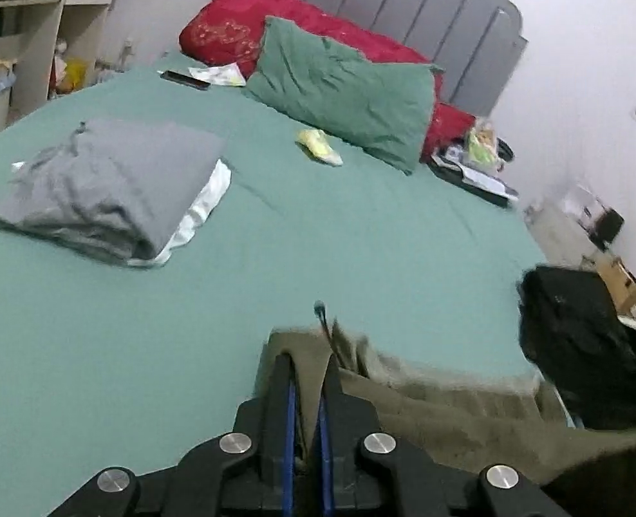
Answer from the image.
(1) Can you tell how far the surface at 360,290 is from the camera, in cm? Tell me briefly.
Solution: Estimated at 63.0 centimetres.
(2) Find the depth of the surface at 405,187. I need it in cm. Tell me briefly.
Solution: Looks like 110.1 centimetres.
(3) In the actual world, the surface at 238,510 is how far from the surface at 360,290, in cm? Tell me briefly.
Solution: Around 57.5 centimetres, point to point.
